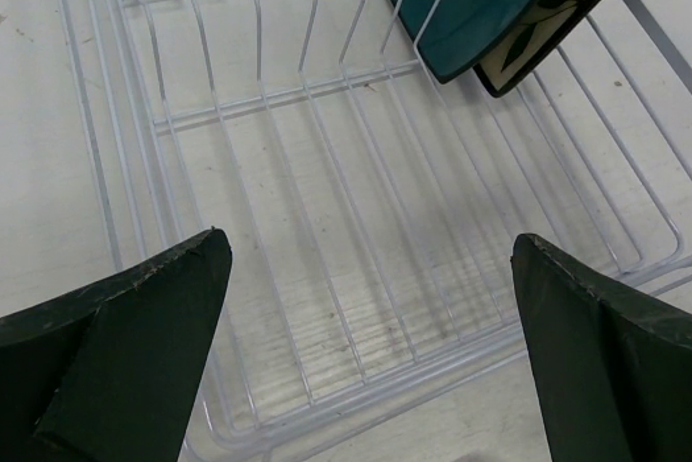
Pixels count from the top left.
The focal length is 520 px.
What is the separation between the fingertips and the dish rack at pixel [260, 100] in cm? From the end effector fingertips to the dish rack at pixel [260, 100] it is 23.6 centimetres.
